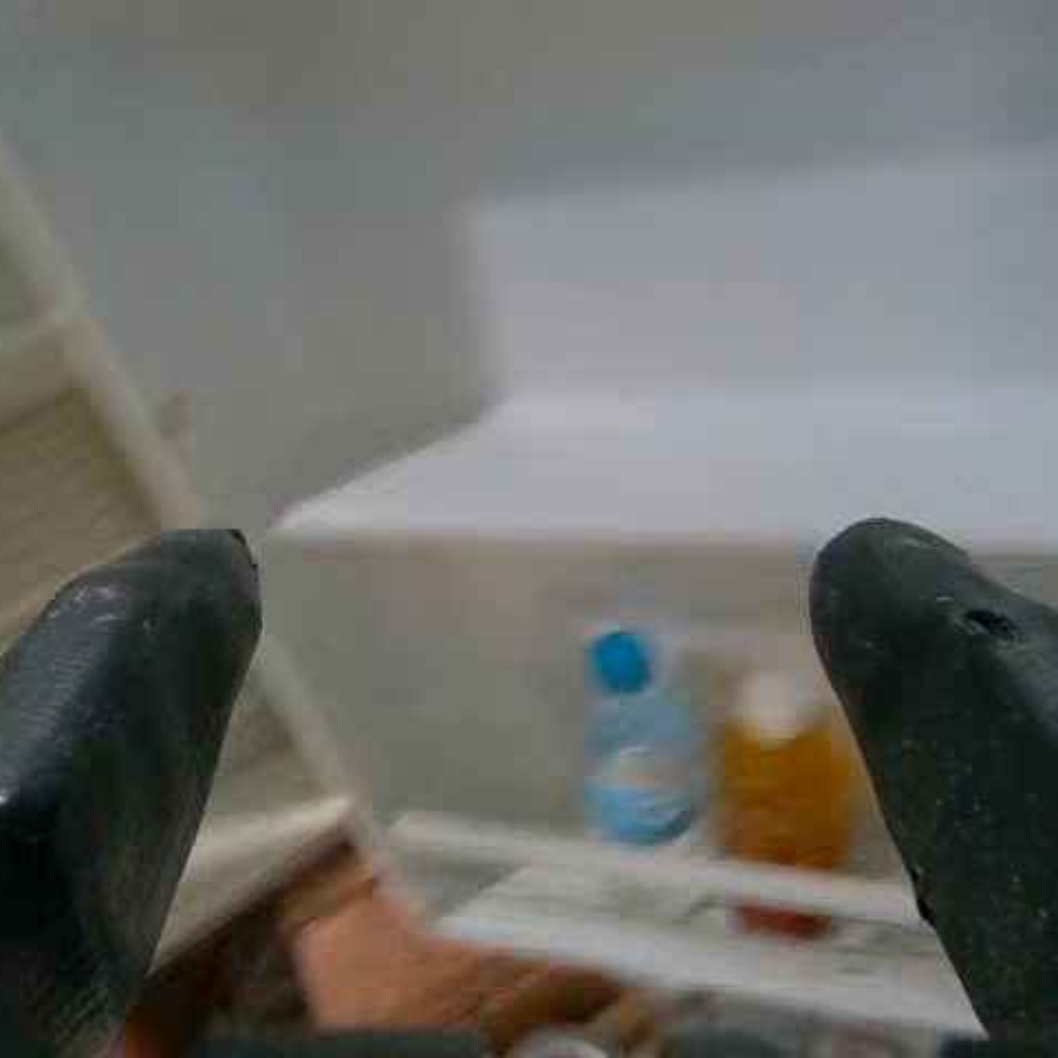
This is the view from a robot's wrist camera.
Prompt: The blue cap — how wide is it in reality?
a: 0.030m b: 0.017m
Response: a

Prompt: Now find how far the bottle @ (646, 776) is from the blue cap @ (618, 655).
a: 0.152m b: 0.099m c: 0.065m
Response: c

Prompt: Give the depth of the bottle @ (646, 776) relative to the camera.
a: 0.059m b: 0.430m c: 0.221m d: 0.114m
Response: b

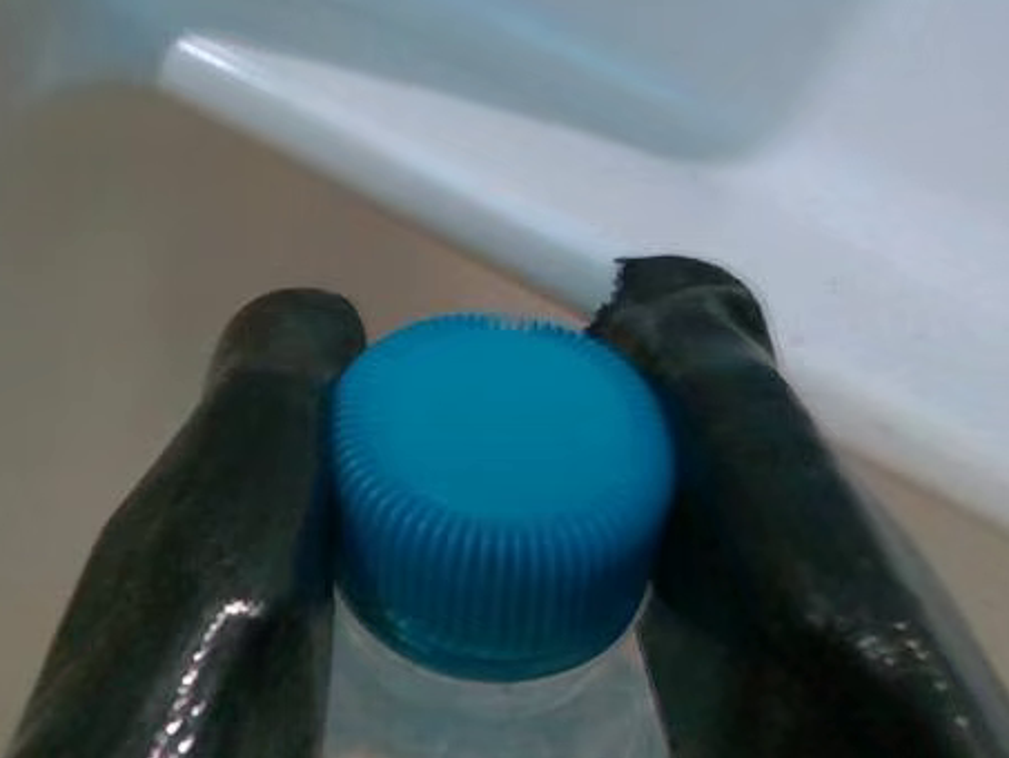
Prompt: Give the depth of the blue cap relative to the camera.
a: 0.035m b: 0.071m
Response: b

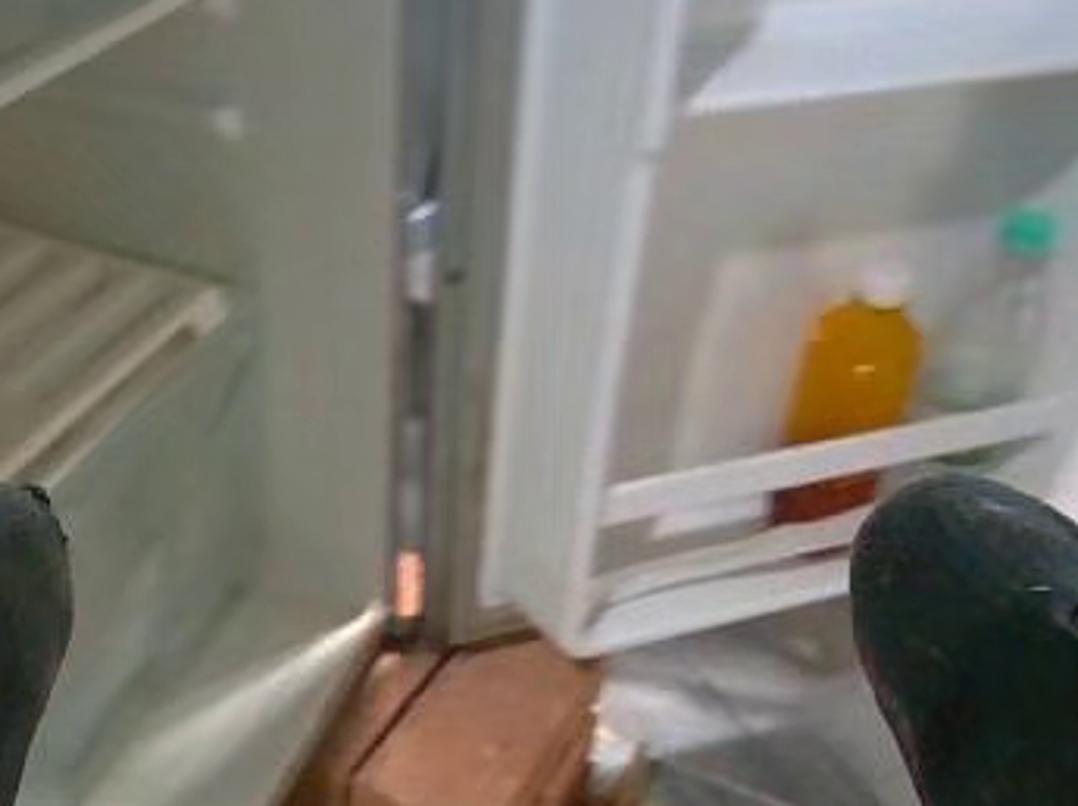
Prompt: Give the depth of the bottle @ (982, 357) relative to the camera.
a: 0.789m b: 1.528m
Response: a

